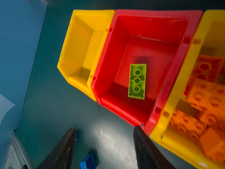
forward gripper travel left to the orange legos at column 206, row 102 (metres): 0.034
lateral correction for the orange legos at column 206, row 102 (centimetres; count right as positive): +14.0
